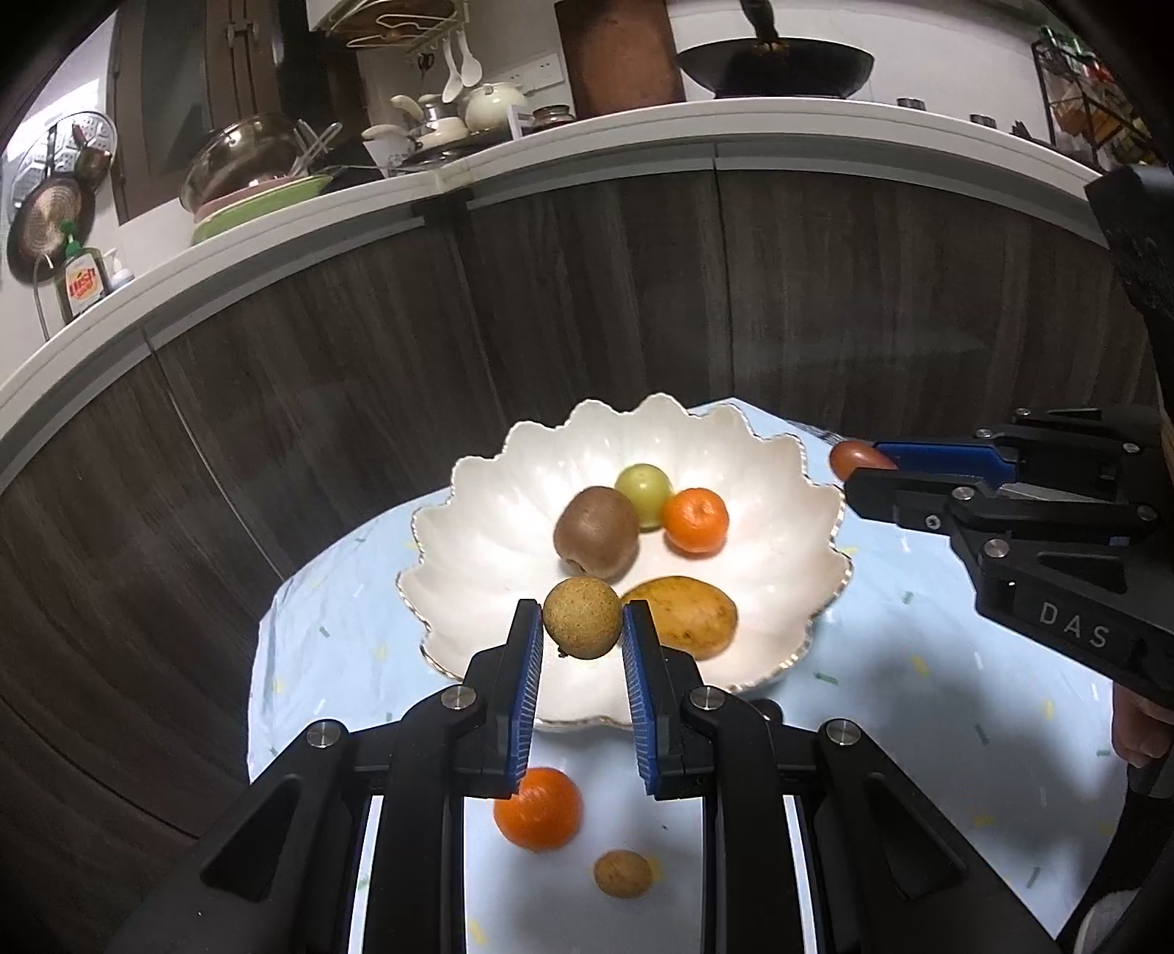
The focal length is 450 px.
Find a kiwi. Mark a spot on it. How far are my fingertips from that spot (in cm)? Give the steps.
Where the fingertips would meet: at (582, 618), depth ≈ 13.1 cm
Kiwi: at (595, 530), depth ≈ 29.2 cm
Forward = object depth - fingertip depth = 29.2 - 13.1 = 16.1 cm
Right of the fingertips ≈ 0.8 cm
Down from the fingertips ≈ -1.5 cm
Distance = √(forward² + right² + down²) = √(16.1² + 0.8² + (-1.5)²) = 16.2 cm
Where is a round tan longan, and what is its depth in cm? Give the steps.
Location: (582, 618)
Edges: (582, 576), (582, 659)
Apparent size = 659 - 576 = 83 px
Actual size ≈ 2.2 cm
Distance = focal length · actual size / apparent size = 450 · 2.2 / 83 = 11.9 cm
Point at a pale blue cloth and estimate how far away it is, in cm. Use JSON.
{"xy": [918, 660], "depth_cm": 21.4}
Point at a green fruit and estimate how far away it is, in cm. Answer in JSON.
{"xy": [643, 485], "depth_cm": 32.9}
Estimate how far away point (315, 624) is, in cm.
32.5
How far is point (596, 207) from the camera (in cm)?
44.9
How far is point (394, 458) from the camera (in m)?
0.574
